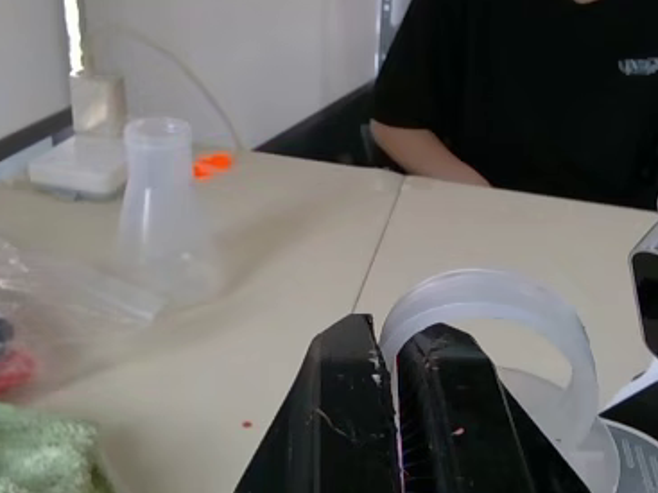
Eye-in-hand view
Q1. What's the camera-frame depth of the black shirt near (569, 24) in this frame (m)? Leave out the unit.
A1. 0.986

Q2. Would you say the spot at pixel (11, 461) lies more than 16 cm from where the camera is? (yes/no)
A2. Yes.

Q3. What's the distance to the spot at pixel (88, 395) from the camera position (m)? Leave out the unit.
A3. 0.423

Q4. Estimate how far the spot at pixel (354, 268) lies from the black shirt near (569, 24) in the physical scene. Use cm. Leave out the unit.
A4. 59.2

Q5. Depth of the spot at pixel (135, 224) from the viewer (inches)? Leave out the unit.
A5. 19.7

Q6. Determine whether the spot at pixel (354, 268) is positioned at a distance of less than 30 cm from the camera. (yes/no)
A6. No.

